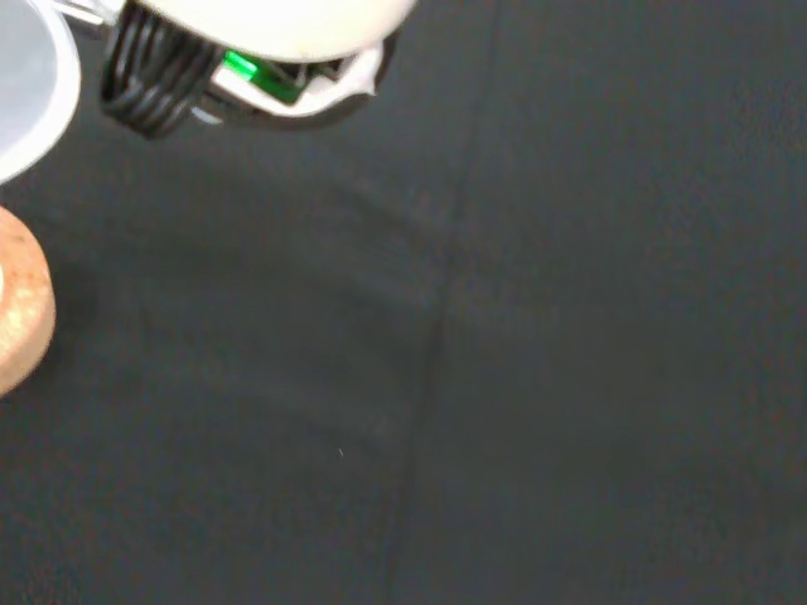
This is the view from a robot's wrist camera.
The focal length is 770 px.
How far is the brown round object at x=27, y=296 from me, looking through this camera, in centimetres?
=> Approximately 27.0 cm.
